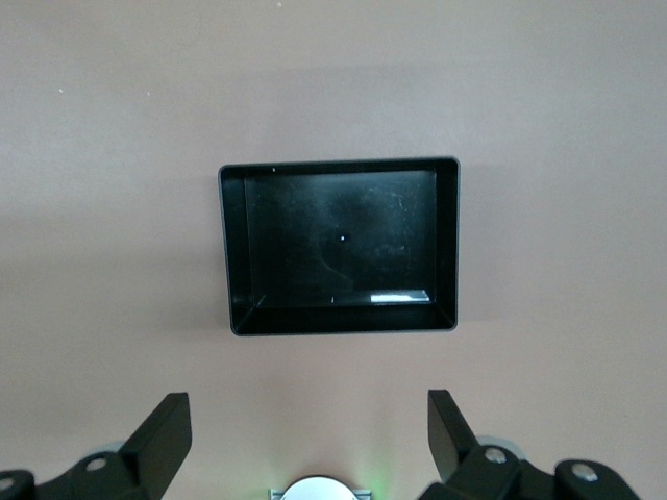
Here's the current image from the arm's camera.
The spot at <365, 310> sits 63.2 centimeters from the camera.
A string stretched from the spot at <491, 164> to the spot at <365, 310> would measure 29.7 centimeters.
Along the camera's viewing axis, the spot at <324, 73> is 60.0 centimeters out.
